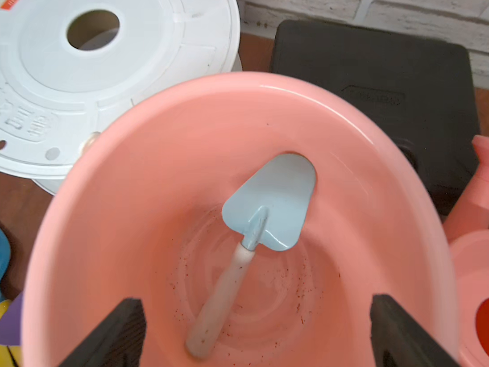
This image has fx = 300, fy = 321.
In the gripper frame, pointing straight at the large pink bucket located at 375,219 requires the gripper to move down.
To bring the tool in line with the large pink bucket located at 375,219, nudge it right.
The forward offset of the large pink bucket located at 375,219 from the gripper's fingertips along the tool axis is 10.0 cm.
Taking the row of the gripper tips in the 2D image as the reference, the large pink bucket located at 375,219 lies above it.
